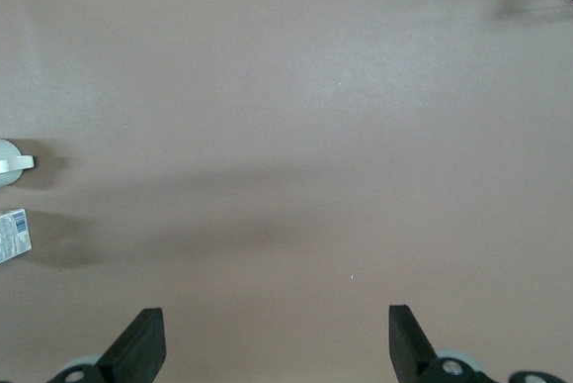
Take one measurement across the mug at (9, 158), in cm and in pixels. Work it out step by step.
True size ≈ 6.5 cm
Endpoints: (9, 142), (9, 183)
Size in pixels = 183 - 142 = 41 px
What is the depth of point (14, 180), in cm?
60.9
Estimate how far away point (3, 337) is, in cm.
66.6
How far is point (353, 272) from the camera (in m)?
0.631
